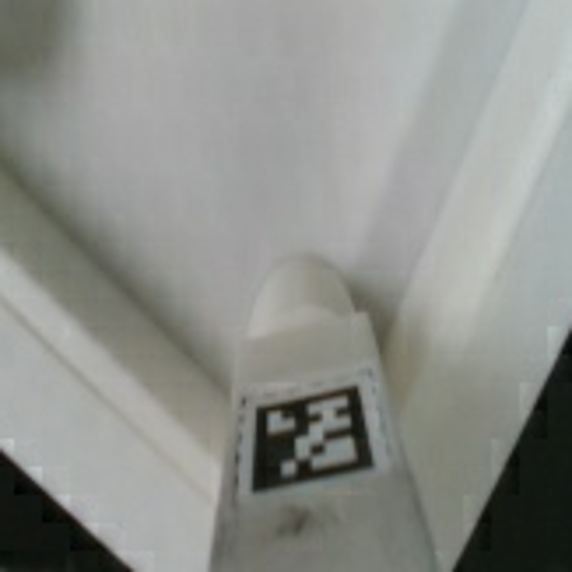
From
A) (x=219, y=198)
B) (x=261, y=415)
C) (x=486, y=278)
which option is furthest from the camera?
(x=219, y=198)

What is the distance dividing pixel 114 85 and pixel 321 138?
0.186 ft

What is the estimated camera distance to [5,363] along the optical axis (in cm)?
13.3

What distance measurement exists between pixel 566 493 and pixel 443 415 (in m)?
0.065

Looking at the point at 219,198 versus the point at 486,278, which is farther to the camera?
the point at 219,198

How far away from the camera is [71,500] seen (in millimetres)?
139

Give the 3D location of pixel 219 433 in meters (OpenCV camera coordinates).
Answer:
(-0.018, 0.022, 0.148)

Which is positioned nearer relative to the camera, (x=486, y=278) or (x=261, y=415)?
(x=261, y=415)

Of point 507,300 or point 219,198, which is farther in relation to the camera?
point 219,198

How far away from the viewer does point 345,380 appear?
111 millimetres

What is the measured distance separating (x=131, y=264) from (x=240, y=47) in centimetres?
4.6

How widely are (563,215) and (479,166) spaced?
22mm

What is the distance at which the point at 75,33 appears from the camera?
0.482ft

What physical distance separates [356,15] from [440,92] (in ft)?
0.086

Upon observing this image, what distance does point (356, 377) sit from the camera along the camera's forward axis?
0.366 feet

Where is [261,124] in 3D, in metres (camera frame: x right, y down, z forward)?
(-0.007, -0.025, 0.153)

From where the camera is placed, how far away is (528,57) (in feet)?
0.461

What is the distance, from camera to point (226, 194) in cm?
15.6

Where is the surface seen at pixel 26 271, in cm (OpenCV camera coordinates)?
(-6.2, -0.2, 13.1)

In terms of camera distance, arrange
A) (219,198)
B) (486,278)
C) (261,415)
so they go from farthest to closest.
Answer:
(219,198), (486,278), (261,415)

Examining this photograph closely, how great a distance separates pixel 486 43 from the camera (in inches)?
5.97

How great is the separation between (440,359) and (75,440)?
9.1 centimetres

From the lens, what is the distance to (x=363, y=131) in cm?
15.4
